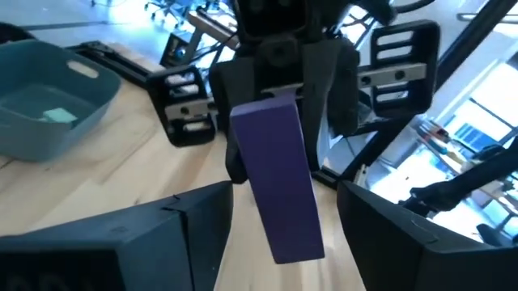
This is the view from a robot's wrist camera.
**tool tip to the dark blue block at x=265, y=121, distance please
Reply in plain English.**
Straight-line range from the fingertips to the dark blue block at x=265, y=121: 0.033 m.

